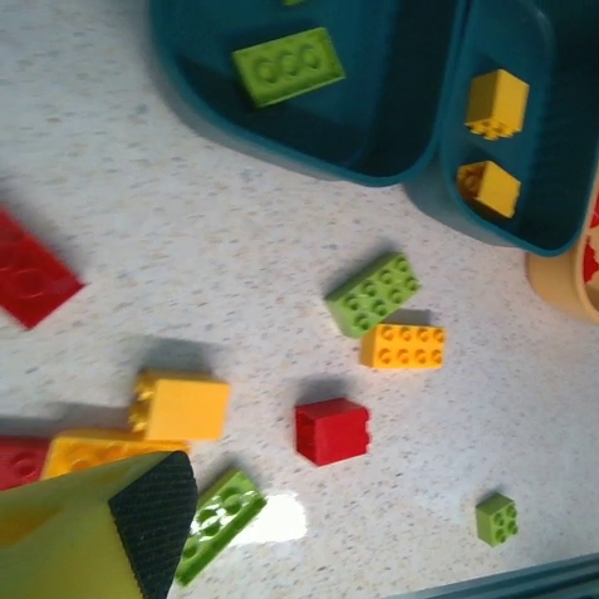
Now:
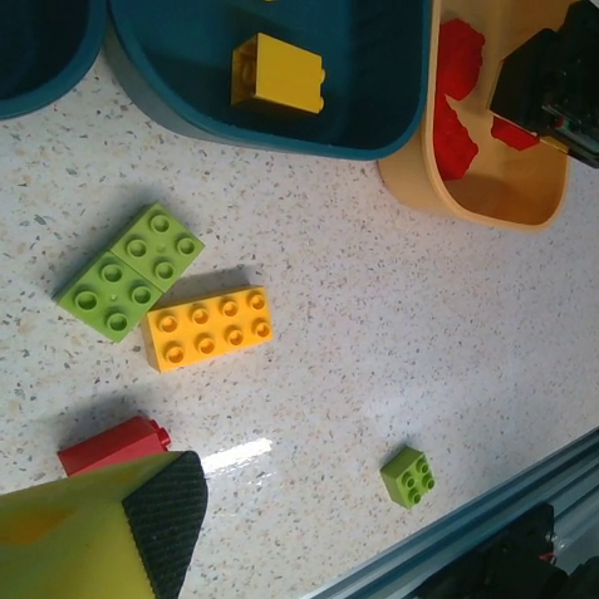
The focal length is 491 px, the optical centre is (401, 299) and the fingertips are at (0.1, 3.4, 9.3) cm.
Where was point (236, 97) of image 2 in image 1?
[464, 196]
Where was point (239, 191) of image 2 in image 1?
[439, 258]
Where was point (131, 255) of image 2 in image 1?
[381, 282]
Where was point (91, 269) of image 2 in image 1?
[358, 285]
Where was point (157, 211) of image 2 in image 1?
[402, 258]
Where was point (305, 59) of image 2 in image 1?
[511, 181]
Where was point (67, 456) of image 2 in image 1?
[298, 411]
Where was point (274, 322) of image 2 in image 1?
[443, 356]
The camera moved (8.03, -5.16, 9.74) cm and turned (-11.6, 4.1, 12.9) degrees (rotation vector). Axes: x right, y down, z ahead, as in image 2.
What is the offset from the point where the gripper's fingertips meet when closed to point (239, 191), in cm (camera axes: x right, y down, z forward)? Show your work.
In image 1: (439, 258)
Lens distortion: small
With the camera's turn undone = (439, 258) rotated by (11.6, -4.1, -12.9) degrees = (383, 152)
Disparity in x = 383 - 239 = 144 px
Pixels from centre = 383 - 401 = -18 px
Depth = (focal length · move right - pixels from centre · move ahead) / disparity = (491 · 8.03 - (-18) · 9.74) / 144 = (3942.73 - (-175.32)) / 144 = 4118.05 / 144 = 28.6 cm
Right of the camera = (x - centre x) · depth / focal length = (239 - 401) · 28.6 / 491 = -9.4 cm
Down from the camera = (y - centre y) · depth / focal length = (191 - 299) · 28.6 / 491 = -6.3 cm
From the fingertips = (right, down, depth) - fingertips = (-9.4, -6.3, 28.6) - (0.1, 3.4, 9.3) = (-9.5, -9.7, 19.3) cm
Is that point where the fingertips would close? no
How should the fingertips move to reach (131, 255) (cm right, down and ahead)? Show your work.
In image 1: (381, 282)
Lens distortion: small
With the camera's turn undone = (381, 282) rotated by (11.6, -4.1, -12.9) degrees = (330, 190)
Disparity in x = 330 - 131 = 199 px
Pixels from centre = 330 - 401 = -71 px
Depth = (focal length · move right - pixels from centre · move ahead) / disparity = (491 · 8.03 - (-71) · 9.74) / 199 = (3942.73 - (-691.54)) / 199 = 4634.27 / 199 = 23.3 cm
Right of the camera ≈ -13.0 cm
Down from the camera ≈ -2.1 cm
From the fingertips = (right, down, depth) - fingertips = (-13.0, -2.1, 23.3) - (0.1, 3.4, 9.3) = (-13.1, -5.5, 14.0) cm
Is that point where the fingertips would close? no
